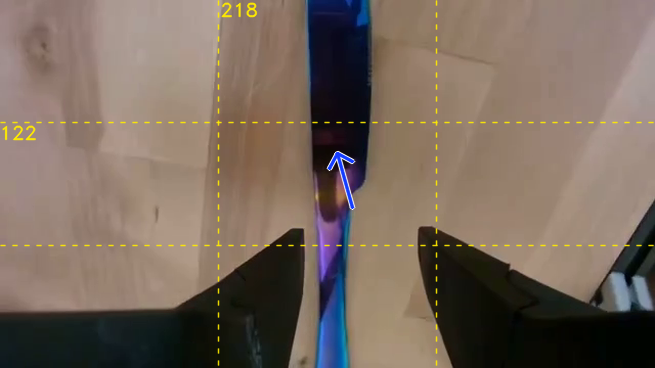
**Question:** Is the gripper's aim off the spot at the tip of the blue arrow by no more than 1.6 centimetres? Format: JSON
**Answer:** {"estimate": false}

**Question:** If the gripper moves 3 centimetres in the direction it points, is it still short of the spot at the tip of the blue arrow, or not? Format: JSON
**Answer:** {"estimate": false}

